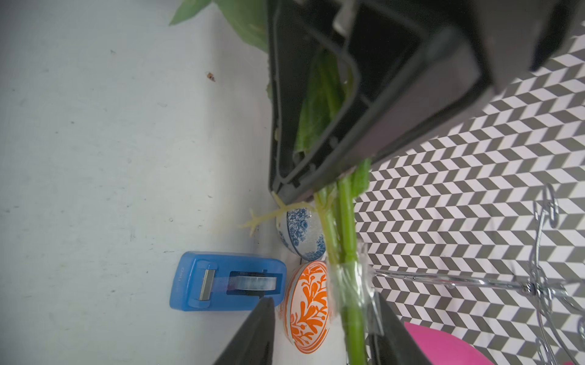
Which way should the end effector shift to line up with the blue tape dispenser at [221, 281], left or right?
Compared with the jaws, the blue tape dispenser at [221, 281] is off to the left.
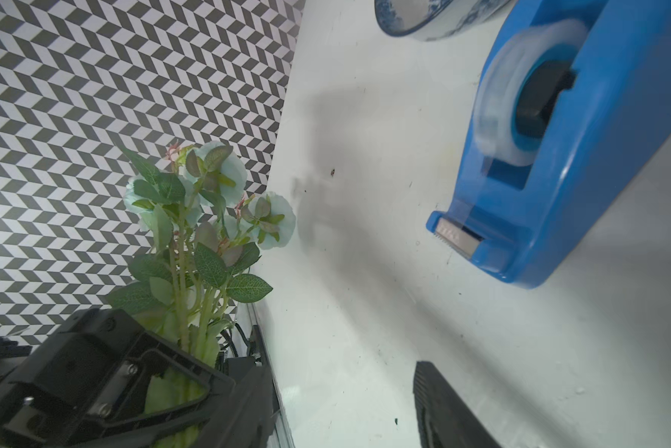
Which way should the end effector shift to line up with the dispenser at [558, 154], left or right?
Compared with the jaws, the dispenser at [558, 154] is off to the right.
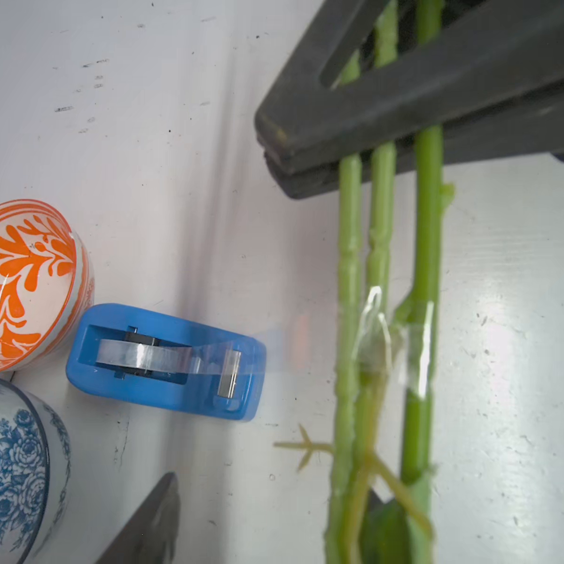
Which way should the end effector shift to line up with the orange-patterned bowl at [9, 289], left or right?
Compared with the jaws, the orange-patterned bowl at [9, 289] is off to the left.
